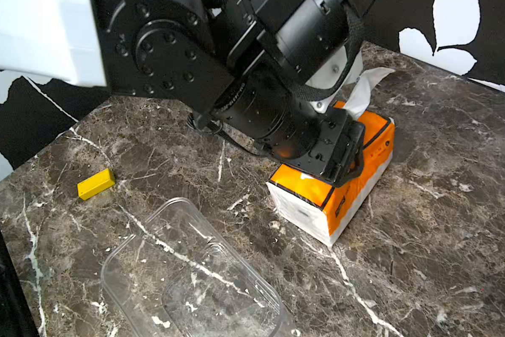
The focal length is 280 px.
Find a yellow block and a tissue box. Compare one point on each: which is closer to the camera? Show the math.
Yellow block: pixel (96, 184), depth: about 48.9 cm
Tissue box: pixel (339, 199), depth: about 33.3 cm
Compare the depths: 33.3 < 48.9
Closer: tissue box
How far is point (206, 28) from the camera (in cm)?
16.2
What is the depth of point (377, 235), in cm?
36.9
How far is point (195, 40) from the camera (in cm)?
16.1
